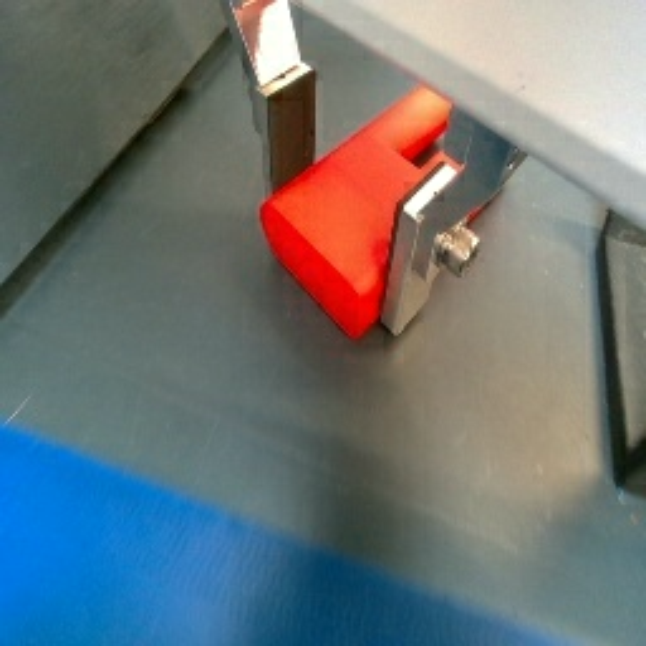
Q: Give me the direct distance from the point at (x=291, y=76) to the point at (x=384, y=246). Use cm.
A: 5.7 cm
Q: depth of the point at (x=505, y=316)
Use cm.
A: 14.4 cm
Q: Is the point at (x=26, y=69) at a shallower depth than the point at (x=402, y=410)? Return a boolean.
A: False
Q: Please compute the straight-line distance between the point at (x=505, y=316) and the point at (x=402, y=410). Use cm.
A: 5.0 cm
